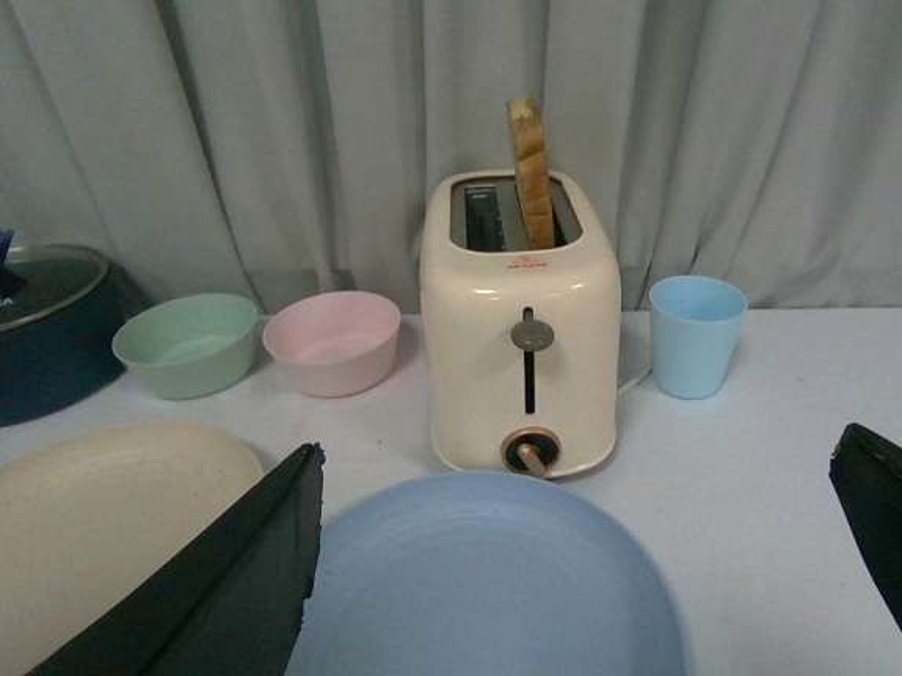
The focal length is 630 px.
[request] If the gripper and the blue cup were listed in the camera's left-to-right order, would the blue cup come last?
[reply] Yes
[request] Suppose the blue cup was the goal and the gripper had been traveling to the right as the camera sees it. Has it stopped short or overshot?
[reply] Stopped short
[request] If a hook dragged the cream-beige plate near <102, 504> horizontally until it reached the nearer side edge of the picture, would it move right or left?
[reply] Left
